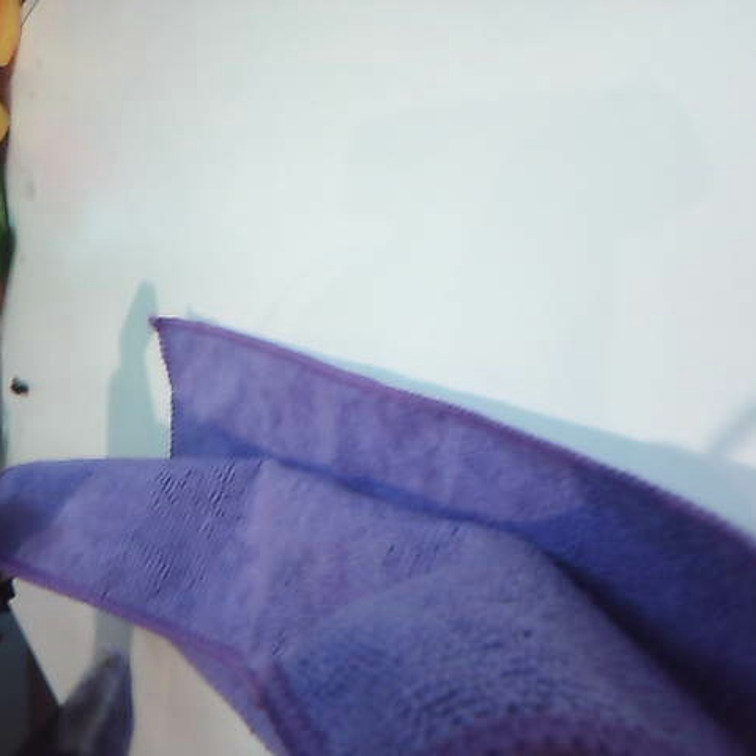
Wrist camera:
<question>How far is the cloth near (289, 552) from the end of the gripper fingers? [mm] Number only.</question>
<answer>111</answer>
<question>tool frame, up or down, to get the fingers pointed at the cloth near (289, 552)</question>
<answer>down</answer>
